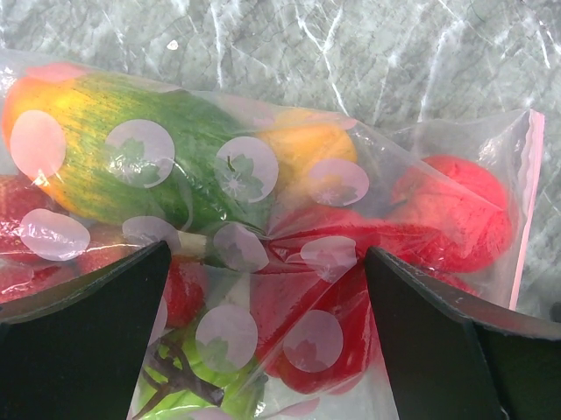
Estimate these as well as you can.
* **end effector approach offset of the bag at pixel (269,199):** 1.8 centimeters.
